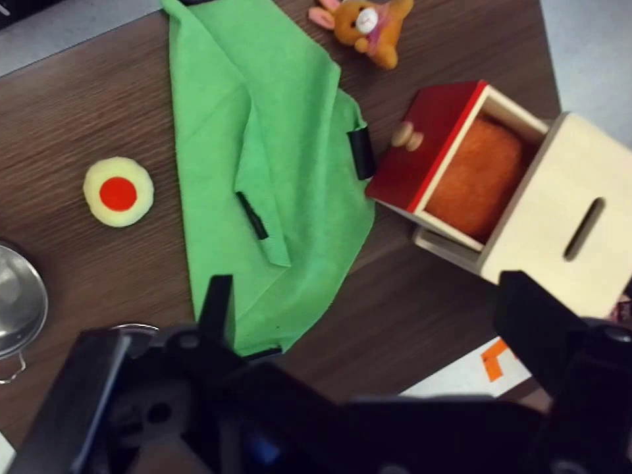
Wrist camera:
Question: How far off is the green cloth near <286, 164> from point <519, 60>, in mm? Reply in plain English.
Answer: Roughly 252 mm in a straight line.

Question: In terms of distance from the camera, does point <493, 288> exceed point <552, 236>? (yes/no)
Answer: Yes

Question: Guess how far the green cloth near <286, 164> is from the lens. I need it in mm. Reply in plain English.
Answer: Around 420 mm.

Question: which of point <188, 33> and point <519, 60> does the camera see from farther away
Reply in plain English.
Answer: Point <519, 60>, it's more distant.

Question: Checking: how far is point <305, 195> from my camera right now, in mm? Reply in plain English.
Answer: Estimated at 426 mm.

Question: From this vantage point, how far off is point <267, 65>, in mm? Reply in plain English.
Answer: Approximately 395 mm.

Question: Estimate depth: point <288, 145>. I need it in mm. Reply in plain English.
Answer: Estimated at 417 mm.

